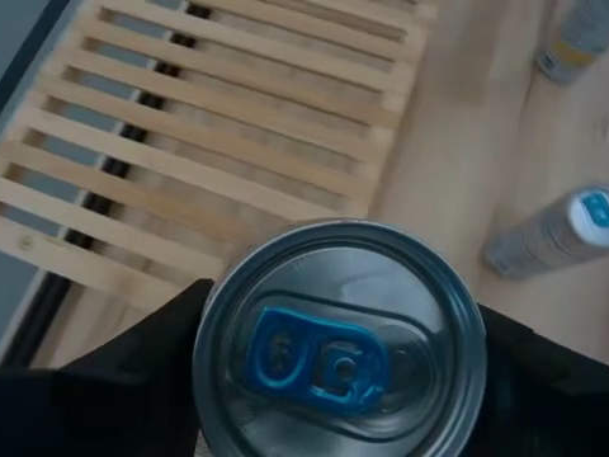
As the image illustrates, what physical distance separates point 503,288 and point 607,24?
0.27 meters

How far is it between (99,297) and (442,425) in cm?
40.8

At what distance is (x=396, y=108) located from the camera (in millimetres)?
280

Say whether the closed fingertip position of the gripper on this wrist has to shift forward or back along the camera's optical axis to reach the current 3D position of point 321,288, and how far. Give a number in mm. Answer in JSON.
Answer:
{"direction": "back", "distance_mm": 35}

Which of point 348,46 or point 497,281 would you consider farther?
point 497,281

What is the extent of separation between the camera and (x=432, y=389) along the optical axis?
0.07m

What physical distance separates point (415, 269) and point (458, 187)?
0.40 metres

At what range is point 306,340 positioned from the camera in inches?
2.80

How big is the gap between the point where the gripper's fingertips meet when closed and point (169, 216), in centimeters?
17.5

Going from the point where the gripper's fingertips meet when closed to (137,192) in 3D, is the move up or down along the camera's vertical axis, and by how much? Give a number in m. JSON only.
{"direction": "up", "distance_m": 0.043}

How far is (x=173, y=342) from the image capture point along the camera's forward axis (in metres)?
0.07

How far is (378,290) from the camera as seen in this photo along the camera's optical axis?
75mm

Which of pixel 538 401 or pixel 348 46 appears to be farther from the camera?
pixel 348 46

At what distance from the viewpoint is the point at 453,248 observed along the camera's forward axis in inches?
16.79

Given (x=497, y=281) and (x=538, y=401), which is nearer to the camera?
(x=538, y=401)

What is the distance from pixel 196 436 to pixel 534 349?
0.202ft

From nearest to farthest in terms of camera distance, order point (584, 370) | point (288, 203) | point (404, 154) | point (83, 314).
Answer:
point (584, 370), point (288, 203), point (83, 314), point (404, 154)

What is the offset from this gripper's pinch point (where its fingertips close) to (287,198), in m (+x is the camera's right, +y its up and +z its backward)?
(-0.017, 0.039, -0.150)

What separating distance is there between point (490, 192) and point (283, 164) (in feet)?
0.90

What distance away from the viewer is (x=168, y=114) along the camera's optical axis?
0.28m

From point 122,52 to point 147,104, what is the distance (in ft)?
0.15

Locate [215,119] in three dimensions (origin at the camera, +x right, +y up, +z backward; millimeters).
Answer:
(-61, 74, -279)

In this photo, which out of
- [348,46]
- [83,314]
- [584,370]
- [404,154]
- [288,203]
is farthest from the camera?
[404,154]

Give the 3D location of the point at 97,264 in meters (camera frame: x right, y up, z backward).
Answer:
(-0.128, -0.022, -0.248)

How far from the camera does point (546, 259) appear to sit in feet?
1.11

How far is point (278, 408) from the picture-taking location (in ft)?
0.23

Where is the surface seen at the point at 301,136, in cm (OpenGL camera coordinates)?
(-0.2, 6.1, -27.3)
